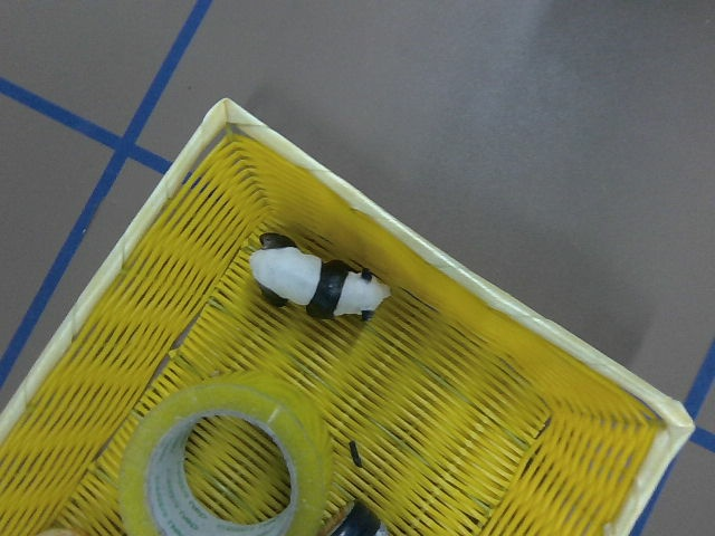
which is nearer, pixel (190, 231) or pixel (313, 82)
Pixel (190, 231).
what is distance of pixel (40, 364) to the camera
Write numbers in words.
Two hundred sixty-seven millimetres.
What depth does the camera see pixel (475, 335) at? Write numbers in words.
Three hundred fourteen millimetres.
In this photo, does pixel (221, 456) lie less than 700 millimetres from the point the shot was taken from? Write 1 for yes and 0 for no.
1
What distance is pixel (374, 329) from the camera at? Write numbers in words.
Three hundred twenty-four millimetres.
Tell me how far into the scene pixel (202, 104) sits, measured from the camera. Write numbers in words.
Three hundred fifty-five millimetres.
